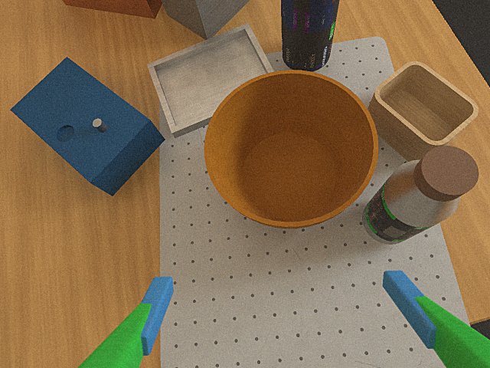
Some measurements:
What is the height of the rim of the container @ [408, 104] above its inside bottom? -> 4 cm
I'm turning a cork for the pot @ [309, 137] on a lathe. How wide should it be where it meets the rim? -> 13 cm
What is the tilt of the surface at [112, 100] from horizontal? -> 0°
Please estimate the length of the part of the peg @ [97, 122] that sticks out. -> 1 cm
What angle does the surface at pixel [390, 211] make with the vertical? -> 0°
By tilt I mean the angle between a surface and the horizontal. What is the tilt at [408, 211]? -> 70°
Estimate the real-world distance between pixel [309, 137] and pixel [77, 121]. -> 23 cm
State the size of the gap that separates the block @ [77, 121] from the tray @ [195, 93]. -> 1 cm
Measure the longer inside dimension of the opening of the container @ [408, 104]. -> 7 cm
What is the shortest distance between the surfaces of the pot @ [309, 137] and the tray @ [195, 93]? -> 3 cm
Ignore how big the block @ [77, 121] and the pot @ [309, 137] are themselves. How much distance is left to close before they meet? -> 7 cm
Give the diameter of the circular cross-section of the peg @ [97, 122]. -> 1 cm
